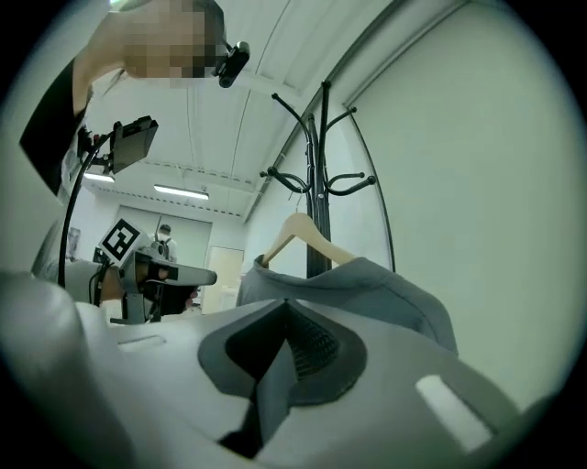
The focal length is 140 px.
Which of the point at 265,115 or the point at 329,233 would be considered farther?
the point at 265,115

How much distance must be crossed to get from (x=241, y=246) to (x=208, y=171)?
8.455 ft

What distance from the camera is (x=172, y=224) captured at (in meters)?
3.718

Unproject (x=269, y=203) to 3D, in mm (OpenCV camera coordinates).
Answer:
(-403, -503, 2361)

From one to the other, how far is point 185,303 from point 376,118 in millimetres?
1314

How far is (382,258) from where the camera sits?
22.08 inches

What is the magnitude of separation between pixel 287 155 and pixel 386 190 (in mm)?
1563

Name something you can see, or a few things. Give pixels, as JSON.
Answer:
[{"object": "garment", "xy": [376, 286]}]

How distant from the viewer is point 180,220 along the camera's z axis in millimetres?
3863

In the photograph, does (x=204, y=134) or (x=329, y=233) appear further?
(x=204, y=134)

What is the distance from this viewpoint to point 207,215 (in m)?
4.235

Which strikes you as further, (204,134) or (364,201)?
(204,134)

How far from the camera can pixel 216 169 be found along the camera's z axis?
7.829ft

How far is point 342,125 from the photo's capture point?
82.0 centimetres

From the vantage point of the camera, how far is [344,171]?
2.462ft

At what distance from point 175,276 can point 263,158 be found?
243.0 centimetres

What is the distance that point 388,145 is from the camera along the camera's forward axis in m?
0.650

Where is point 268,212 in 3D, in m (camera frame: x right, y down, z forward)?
(-0.410, -0.351, 2.318)
